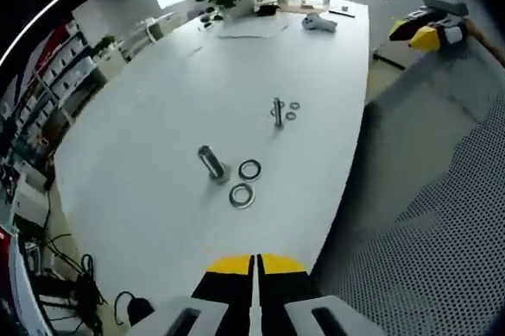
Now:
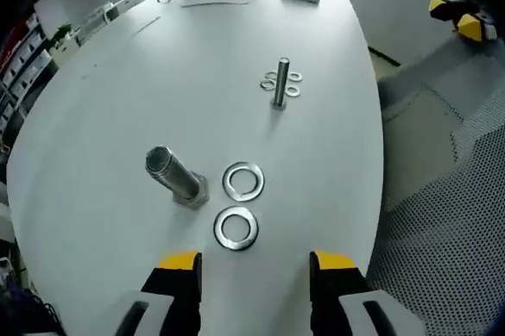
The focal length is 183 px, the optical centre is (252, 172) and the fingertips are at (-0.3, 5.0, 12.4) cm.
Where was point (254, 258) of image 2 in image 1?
[250, 213]
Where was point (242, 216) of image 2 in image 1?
[247, 188]
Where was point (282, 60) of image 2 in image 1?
[275, 99]
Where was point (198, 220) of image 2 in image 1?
[221, 190]
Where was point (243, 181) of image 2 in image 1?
[250, 170]
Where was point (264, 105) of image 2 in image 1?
[270, 125]
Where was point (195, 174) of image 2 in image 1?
[223, 164]
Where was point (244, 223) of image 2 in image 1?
[247, 193]
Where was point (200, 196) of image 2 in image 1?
[224, 177]
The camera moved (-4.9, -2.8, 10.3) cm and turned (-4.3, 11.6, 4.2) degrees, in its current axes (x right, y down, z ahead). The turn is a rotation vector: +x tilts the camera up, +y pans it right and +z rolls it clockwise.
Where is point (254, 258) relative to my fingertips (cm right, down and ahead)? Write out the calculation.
Match in image 1: (250, 213)
Lens distortion: too large to triangulate
Depth by eye ≈ 13.3 cm
Right of the camera ≈ 0.1 cm
Down from the camera ≈ 6.8 cm
From the fingertips = (right, down, depth) - fingertips = (0.1, 6.8, 13.3) - (-0.3, 5.0, 12.4) = (0.4, 1.8, 0.9) cm
Would closing now pinch that exact spot? maybe
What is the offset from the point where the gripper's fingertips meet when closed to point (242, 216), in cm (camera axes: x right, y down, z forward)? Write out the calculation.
Match in image 1: (247, 188)
Lens distortion: small
With the camera's turn undone = (247, 188) rotated by (4.3, -11.6, -4.2) degrees = (210, 176)
Shift in y = 176 - 216 = -40 px
Pixels from centre = 176 - 172 = 4 px
Depth = (focal length · move down - pixels from centre · move ahead) / shift = (183 · (-2.8) - 4 · 10.3) / (-40) = (-512.4 - 41.2) / (-40) = -553.6 / (-40) = 13.8 cm
Right of the camera = (x - centre x) · depth / focal length = (242 - 252) · 13.8 / 183 = -0.8 cm
Down from the camera = (y - centre y) · depth / focal length = (216 - 172) · 13.8 / 183 = 3.3 cm
From the fingertips = (right, down, depth) - fingertips = (-0.8, 3.3, 13.8) - (-0.3, 5.0, 12.4) = (-0.5, -1.7, 1.4) cm
Would closing now pinch that exact spot? maybe
